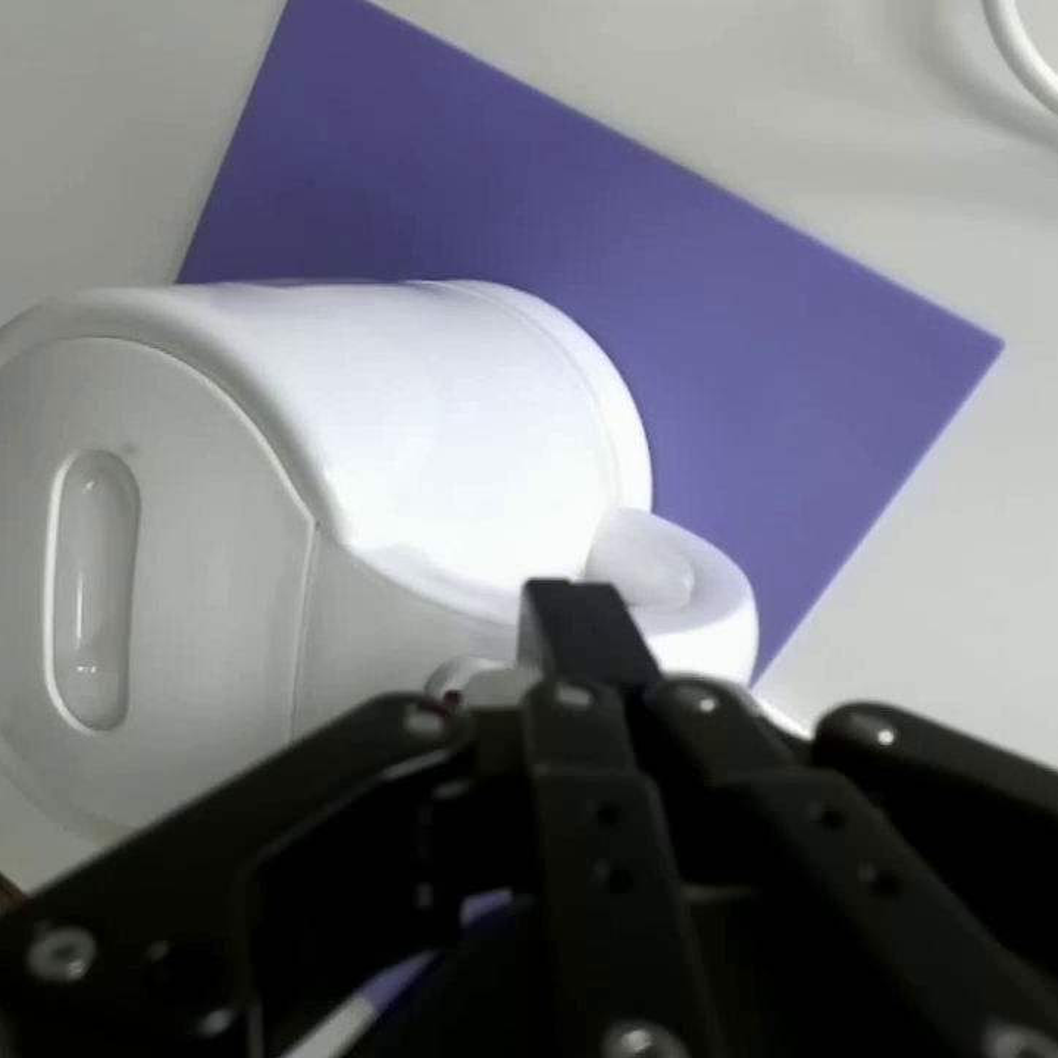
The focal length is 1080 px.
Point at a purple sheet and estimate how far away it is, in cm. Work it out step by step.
Position in the image: (410, 171)
Endpoints: (254, 85), (883, 506)
Size in pixels = sqrt((883 - 254)^2 + (506 - 85)^2) = 757 px
True size: about 25.9 cm
Depth = focal length * true size / size in pixels = 1080 * 25.9 / 757 = 37.0 cm
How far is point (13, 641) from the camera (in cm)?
23.5
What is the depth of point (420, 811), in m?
0.12
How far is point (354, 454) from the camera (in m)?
0.20
